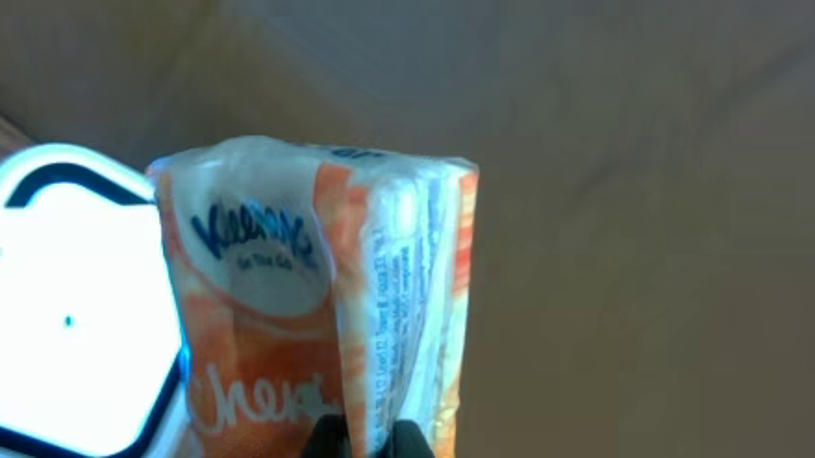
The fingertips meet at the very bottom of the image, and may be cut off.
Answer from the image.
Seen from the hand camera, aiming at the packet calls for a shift up.
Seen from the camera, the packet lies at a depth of 0.083 m.
